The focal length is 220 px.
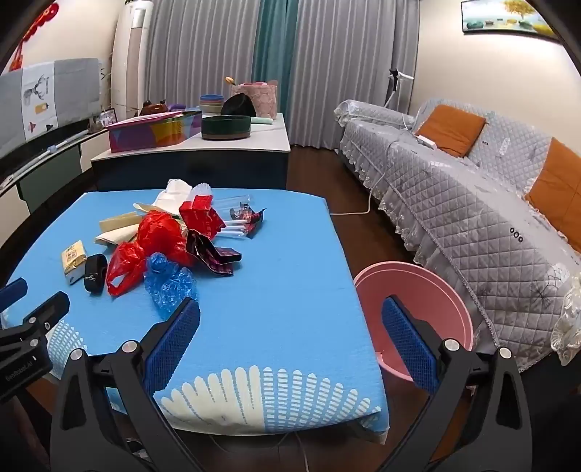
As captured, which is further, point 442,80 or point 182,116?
point 442,80

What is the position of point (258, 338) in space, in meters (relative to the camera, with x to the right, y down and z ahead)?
(-0.035, 0.108, 0.222)

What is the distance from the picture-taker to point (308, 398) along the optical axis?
0.170 meters

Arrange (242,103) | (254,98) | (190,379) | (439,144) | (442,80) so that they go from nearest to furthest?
(190,379)
(242,103)
(254,98)
(439,144)
(442,80)

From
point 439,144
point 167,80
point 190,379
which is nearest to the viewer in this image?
point 190,379

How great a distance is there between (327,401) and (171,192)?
0.443 m

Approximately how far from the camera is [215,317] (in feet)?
0.777

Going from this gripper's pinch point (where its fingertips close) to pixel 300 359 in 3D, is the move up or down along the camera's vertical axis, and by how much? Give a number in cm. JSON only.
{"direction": "down", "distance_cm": 8.8}

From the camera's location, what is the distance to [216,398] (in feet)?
0.524

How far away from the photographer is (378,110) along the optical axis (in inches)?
60.79

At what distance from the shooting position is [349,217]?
110.3cm

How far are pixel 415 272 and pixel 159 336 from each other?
1.450 feet

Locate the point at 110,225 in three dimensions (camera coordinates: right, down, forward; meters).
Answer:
(-0.311, -0.023, 0.294)

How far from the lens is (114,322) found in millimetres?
197

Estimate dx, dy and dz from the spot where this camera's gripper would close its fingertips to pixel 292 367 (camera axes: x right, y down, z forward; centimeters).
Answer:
(0.1, 9.3, 6.9)

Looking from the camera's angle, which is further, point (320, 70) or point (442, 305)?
point (320, 70)

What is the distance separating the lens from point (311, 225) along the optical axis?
0.411 m

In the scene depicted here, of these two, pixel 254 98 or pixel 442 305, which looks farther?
pixel 254 98

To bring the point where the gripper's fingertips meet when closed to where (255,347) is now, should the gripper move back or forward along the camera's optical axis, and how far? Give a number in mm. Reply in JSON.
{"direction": "forward", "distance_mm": 84}

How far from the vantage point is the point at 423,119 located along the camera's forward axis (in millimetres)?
1434

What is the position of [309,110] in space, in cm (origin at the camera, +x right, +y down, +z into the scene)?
(19.4, -129.1, 198.0)

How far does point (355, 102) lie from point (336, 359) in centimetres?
187.2

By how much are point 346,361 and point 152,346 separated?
202 mm

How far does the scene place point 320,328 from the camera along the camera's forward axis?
0.789ft

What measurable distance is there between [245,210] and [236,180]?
15.7 cm

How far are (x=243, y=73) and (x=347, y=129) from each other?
1183 millimetres

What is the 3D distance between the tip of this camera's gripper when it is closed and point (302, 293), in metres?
0.157
